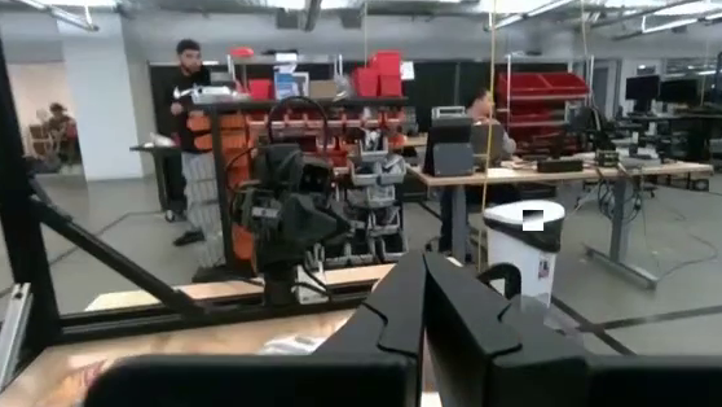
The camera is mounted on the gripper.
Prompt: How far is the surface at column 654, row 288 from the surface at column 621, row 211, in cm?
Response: around 51.6 cm

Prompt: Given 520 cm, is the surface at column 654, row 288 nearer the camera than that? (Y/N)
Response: Y

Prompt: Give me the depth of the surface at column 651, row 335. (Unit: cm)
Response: around 205.2 cm

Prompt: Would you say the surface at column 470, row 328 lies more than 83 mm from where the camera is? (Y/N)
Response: N

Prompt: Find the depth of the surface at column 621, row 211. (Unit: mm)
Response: around 2710 mm

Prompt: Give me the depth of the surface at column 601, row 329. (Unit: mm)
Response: around 2125 mm

